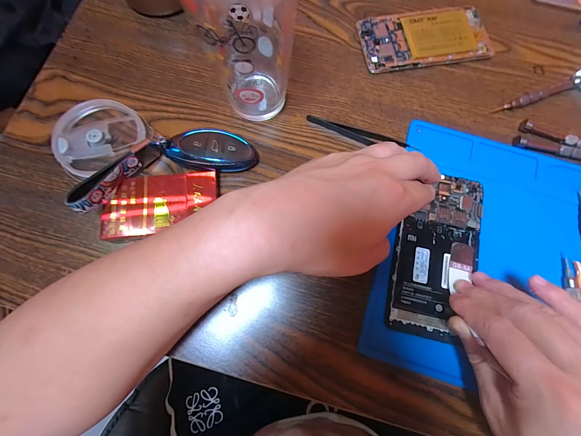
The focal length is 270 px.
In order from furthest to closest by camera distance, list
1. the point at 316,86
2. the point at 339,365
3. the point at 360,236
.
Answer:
the point at 316,86 → the point at 339,365 → the point at 360,236

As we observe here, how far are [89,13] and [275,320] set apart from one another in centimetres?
39.2

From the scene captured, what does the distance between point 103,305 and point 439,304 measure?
0.820ft

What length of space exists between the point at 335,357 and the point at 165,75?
0.324 metres

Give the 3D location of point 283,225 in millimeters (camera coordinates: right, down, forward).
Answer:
(-4, 5, 156)

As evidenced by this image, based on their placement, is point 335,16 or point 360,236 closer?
point 360,236

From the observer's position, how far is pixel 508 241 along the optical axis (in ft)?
0.832

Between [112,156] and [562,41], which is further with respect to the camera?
[562,41]

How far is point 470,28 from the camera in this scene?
0.975ft

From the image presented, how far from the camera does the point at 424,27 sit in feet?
0.971

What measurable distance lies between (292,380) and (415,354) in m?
0.103

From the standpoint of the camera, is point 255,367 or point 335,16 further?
point 335,16

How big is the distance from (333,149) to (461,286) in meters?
0.167

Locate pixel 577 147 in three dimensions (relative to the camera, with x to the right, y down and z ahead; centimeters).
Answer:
(28.4, -6.9, 26.5)

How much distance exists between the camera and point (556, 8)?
31.8cm

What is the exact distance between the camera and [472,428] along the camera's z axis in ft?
0.694

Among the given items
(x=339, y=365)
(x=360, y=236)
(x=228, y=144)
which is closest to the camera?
(x=360, y=236)

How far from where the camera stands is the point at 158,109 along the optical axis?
277 millimetres

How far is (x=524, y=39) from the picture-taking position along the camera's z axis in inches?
12.05

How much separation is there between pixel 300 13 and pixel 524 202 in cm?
31.1

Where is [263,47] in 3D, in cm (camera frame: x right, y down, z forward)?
(-2.5, -15.9, 25.0)

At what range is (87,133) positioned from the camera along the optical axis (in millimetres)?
248

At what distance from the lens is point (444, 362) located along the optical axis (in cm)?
22.1
